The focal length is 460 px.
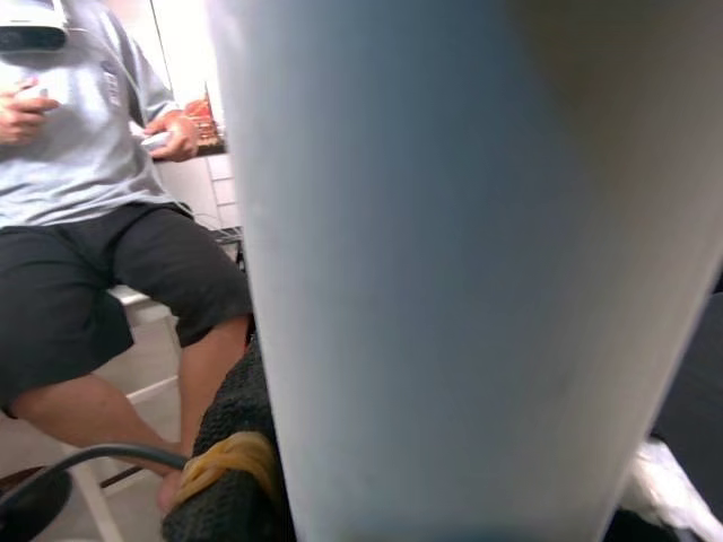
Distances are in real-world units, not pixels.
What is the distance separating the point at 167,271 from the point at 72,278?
6.33 inches

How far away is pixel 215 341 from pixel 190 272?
14.5 centimetres

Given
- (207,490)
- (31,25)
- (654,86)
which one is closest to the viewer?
(654,86)

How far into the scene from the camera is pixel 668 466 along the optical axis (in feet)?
0.214

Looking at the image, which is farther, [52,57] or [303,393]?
[52,57]

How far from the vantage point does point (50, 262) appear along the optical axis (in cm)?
81.5

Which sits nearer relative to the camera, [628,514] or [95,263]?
[628,514]

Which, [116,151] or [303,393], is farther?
[116,151]

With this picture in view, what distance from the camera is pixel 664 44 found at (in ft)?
0.119

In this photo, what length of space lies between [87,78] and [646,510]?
3.620 feet

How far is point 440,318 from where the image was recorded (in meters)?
0.047

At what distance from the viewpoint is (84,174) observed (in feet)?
2.938

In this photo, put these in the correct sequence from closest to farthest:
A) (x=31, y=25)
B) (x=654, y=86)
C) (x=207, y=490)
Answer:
(x=654, y=86) < (x=207, y=490) < (x=31, y=25)

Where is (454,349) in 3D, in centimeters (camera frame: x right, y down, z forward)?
(0.9, 0.9, 4.8)

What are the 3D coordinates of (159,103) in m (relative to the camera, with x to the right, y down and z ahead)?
(-0.509, -0.398, 1.113)

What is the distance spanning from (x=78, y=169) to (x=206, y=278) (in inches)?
12.95

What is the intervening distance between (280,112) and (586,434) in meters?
0.051

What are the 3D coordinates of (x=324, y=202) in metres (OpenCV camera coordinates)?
(-0.004, -0.006, 0.044)

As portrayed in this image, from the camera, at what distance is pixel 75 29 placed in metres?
0.881

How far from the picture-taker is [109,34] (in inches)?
38.31

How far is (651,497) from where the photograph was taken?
63mm

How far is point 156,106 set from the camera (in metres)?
1.106

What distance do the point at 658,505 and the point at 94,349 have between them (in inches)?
36.26
